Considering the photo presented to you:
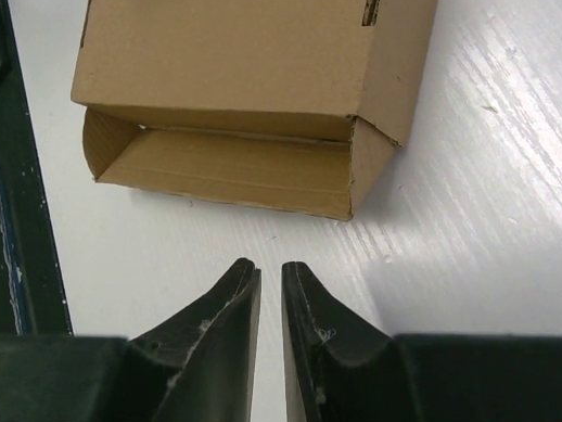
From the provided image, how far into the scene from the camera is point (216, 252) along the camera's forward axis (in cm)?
24.6

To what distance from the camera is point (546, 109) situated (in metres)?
0.166

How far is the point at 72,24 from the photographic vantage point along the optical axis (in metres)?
0.347

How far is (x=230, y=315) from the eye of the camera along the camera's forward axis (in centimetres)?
9.4

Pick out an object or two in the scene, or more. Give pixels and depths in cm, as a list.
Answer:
- box (235, 46): 18.2 cm

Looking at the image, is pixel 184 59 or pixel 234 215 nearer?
pixel 184 59

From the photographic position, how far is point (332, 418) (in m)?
0.056

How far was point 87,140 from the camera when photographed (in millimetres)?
251

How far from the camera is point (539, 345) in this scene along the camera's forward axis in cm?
3.7

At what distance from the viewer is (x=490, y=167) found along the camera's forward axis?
17.5cm

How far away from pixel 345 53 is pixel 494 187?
0.262ft

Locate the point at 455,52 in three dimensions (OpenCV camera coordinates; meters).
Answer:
(0.074, -0.067, 0.185)

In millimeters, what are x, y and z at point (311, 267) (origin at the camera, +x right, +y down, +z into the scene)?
(15, 28, 214)

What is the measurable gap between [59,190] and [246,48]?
228 millimetres

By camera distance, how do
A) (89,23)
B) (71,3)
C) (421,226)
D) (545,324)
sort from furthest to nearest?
(71,3), (89,23), (421,226), (545,324)

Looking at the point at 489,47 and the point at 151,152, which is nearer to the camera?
the point at 489,47

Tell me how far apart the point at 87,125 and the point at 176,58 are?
8.2 cm
